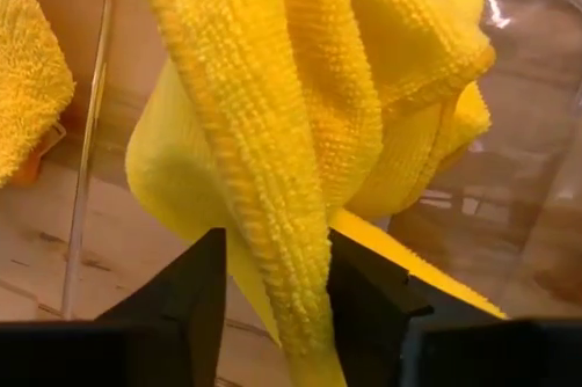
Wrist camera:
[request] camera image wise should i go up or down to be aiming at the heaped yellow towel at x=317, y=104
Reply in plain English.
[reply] In this camera frame, the fingers aim at the heaped yellow towel at x=317, y=104 once they move up.
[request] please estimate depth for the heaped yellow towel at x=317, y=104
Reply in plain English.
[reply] The photo places the heaped yellow towel at x=317, y=104 at a depth of 8.9 cm.
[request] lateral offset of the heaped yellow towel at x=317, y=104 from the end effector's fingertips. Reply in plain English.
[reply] Relative to the jaws, the side-to-side position of the heaped yellow towel at x=317, y=104 is 0.8 cm to the right.
